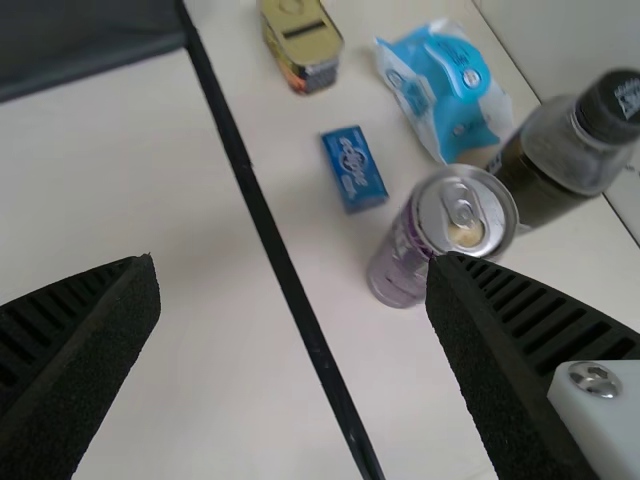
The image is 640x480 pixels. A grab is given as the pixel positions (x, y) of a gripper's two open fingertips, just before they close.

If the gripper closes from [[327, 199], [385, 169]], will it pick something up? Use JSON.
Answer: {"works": true}

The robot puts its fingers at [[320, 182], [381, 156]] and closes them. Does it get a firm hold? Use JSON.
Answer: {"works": true}

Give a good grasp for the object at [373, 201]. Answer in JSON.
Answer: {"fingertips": [[321, 181], [382, 163]]}

